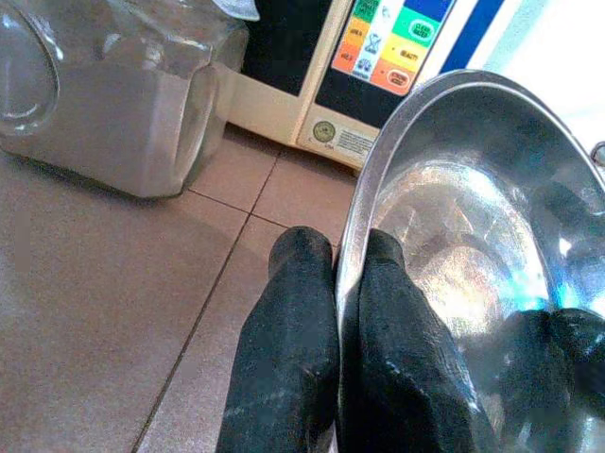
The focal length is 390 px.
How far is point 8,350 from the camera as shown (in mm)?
143

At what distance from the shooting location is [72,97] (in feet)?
0.634

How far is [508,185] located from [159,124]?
17.4 centimetres

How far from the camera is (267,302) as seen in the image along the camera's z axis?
6.8 centimetres

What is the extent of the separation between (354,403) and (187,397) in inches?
4.37

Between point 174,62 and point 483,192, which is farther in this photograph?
point 174,62

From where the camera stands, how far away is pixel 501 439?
0.441 feet

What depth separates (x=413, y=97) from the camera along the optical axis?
102 mm

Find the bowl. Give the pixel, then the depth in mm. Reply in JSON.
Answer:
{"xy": [472, 237], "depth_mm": 157}

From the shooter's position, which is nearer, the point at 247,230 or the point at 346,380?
the point at 346,380

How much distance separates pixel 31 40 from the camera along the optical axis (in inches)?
7.11

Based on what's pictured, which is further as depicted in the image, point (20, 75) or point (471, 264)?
point (20, 75)

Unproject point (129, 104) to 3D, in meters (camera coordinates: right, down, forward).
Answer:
(-0.089, -0.063, 0.192)

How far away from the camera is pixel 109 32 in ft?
0.577

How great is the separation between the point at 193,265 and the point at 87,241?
5.5 cm

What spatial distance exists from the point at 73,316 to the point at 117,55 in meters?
0.123

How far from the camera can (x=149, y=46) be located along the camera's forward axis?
0.178 m

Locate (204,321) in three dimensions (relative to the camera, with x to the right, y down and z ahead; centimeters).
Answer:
(-4.9, 4.6, 18.6)
